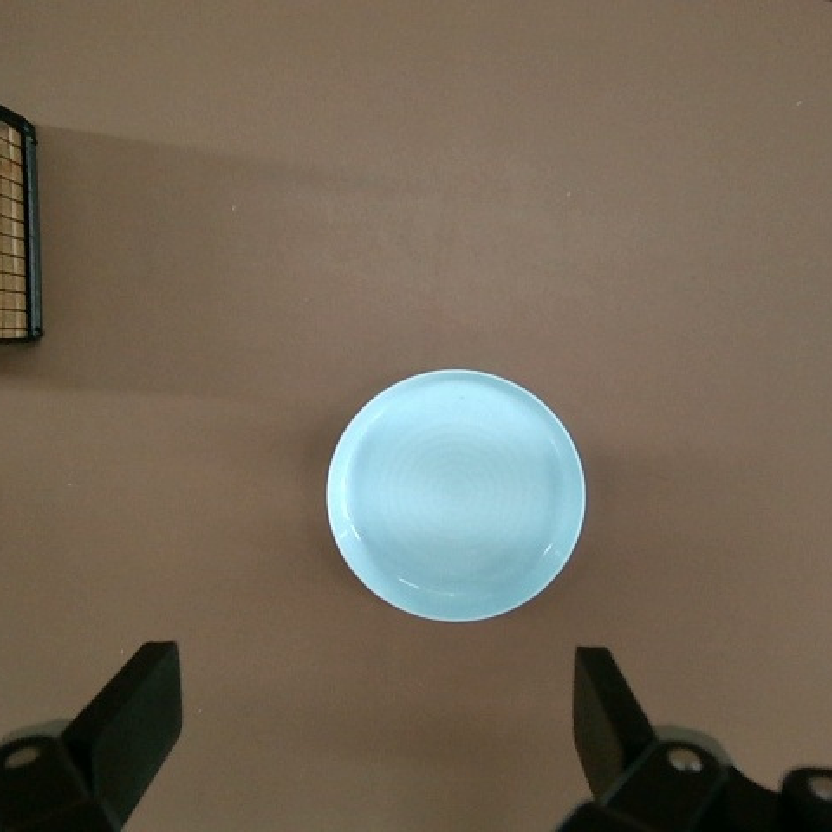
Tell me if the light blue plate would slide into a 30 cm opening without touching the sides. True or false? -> true
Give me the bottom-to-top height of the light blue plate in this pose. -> 1.6 cm
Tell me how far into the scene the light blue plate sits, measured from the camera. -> 49.7 cm
